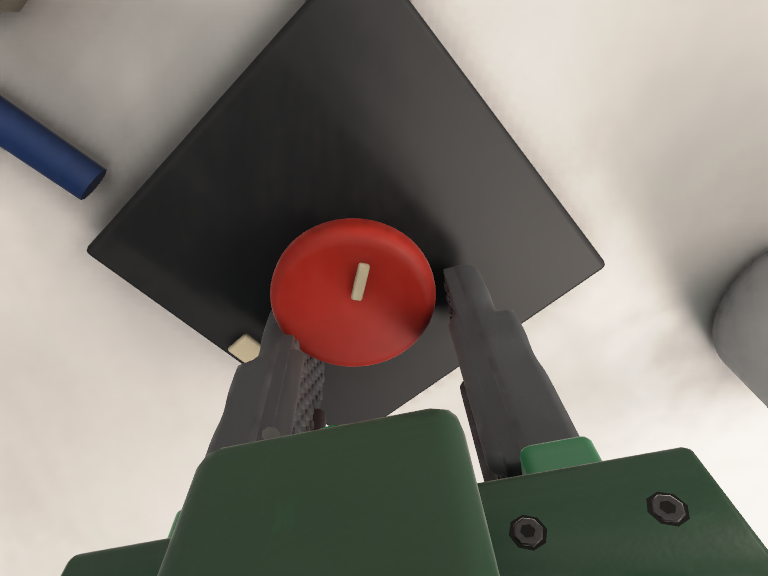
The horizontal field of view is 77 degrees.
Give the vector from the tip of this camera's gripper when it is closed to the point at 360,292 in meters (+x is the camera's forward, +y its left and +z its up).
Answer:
(-0.032, 0.005, 0.009)

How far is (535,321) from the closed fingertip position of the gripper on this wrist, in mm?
67

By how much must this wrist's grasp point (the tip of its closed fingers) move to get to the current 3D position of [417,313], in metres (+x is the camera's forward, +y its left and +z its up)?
(-0.025, -0.010, 0.003)

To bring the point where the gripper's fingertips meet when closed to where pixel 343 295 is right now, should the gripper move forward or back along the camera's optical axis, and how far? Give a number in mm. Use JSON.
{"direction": "back", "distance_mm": 29}

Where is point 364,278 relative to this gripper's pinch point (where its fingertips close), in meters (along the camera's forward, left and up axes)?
(-0.034, 0.004, 0.013)

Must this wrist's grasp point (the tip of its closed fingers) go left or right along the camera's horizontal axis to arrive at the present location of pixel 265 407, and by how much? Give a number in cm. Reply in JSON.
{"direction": "left", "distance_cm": 2.6}

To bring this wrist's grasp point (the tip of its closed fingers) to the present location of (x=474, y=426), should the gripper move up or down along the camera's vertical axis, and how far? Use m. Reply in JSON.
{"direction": "down", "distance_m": 0.025}

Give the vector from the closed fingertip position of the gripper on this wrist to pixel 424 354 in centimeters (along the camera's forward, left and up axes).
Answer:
(1.8, -1.6, -1.4)

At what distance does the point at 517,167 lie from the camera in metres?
0.142

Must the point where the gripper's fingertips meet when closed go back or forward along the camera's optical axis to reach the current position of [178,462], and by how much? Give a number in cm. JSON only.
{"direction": "forward", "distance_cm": 6.2}

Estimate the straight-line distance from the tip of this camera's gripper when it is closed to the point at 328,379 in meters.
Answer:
0.038

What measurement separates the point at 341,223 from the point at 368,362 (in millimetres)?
43

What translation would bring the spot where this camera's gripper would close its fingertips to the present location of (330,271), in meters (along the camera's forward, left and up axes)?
(-0.033, 0.013, 0.015)

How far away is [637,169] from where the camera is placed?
15.8cm

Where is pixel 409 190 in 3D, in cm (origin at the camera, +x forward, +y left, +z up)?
(14.4, -0.8, 2.9)

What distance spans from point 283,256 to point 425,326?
44 millimetres

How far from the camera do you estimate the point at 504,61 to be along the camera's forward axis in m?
0.140

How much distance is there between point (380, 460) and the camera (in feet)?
0.164

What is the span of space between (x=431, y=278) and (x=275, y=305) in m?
0.043

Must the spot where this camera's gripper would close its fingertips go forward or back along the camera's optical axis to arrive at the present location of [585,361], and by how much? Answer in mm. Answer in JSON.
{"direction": "forward", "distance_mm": 41}
